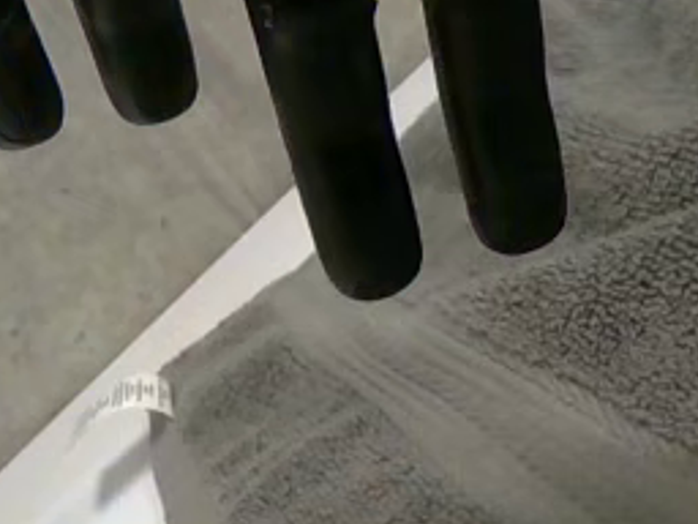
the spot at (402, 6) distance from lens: 0.76m
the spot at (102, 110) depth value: 0.66m
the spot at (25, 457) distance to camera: 0.61m
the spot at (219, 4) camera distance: 0.70m
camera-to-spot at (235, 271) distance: 0.64m
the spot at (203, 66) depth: 0.70m
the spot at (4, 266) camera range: 0.63m
